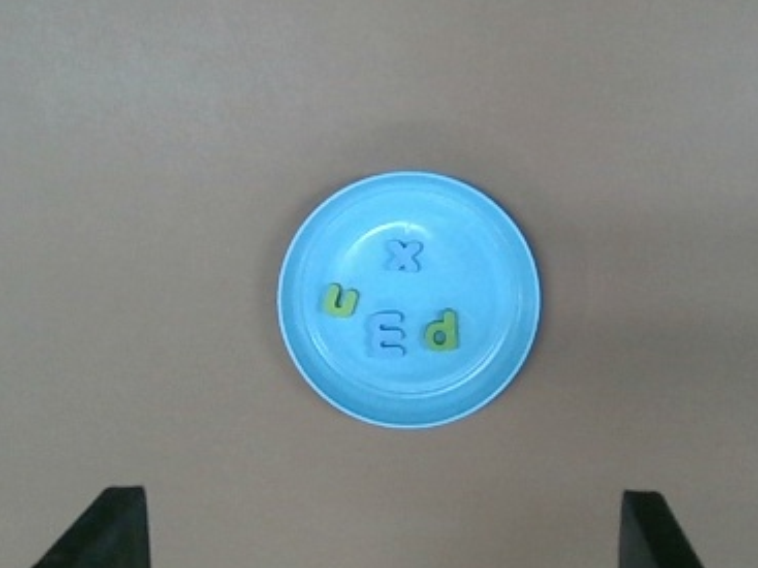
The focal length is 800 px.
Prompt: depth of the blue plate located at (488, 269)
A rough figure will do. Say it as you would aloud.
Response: Six hundred twenty-nine millimetres.

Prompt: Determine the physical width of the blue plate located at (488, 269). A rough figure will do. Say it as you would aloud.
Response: Two hundred one millimetres.

